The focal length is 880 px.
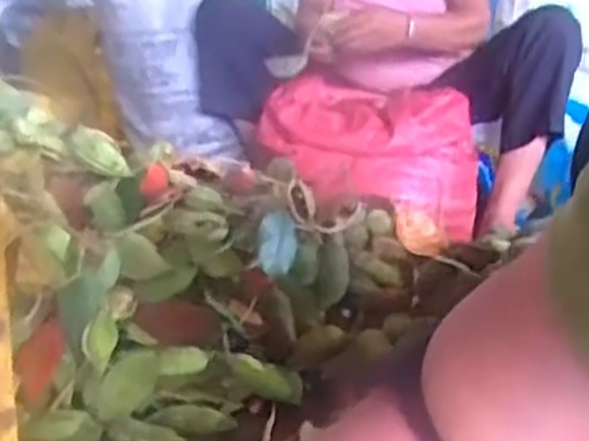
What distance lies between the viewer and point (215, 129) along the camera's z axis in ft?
5.605

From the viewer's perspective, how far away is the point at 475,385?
0.802 ft

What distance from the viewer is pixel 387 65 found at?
157.3 cm

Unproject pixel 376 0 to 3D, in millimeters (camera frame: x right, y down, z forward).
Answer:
(153, -406, 1653)

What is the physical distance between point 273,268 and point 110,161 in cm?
25.8

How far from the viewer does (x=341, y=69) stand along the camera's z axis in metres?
1.566

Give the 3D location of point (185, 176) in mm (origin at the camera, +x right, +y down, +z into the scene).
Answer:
(-130, -52, 1081)

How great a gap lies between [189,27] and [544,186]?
0.737 m

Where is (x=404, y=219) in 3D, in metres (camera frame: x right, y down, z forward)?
(0.138, -0.002, 1.101)

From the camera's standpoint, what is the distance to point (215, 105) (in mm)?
1683

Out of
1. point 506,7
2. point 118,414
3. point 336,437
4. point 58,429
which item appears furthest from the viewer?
point 506,7

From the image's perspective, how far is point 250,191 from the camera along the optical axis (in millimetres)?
1045

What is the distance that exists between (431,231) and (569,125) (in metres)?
0.655

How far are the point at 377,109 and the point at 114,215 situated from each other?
2.094ft

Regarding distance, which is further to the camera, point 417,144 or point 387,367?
point 417,144

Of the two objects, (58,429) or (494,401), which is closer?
(494,401)

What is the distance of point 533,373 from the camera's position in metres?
0.237

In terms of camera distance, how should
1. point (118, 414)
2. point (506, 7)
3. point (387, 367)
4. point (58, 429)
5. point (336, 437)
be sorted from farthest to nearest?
point (506, 7)
point (387, 367)
point (118, 414)
point (58, 429)
point (336, 437)

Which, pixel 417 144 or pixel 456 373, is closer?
pixel 456 373

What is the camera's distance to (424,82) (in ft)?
5.668

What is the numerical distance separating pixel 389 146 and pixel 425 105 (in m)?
0.085

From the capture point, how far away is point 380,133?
1404mm

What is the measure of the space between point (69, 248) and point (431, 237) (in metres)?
0.450
